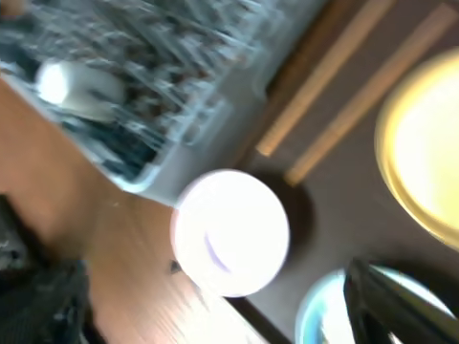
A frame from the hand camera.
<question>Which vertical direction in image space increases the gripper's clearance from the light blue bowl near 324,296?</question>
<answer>Up</answer>
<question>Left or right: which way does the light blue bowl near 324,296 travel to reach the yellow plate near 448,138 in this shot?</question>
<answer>Right</answer>
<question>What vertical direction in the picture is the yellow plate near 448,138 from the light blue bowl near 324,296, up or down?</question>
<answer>Up</answer>
